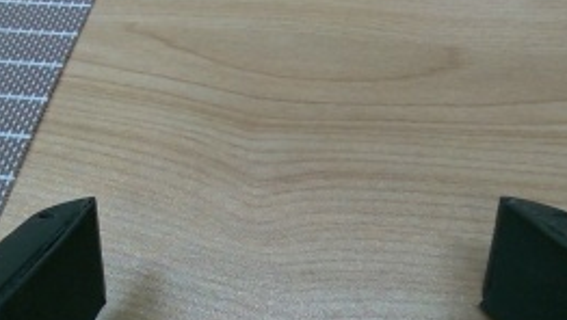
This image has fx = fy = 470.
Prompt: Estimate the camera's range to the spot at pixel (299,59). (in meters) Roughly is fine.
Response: 0.14

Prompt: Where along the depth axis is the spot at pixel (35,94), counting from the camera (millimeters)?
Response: 132

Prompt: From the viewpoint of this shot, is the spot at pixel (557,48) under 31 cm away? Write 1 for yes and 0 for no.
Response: 1

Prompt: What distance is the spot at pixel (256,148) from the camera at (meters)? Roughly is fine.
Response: 0.12

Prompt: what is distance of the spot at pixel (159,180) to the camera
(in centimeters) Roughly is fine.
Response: 12

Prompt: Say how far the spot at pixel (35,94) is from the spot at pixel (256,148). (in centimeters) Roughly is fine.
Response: 7

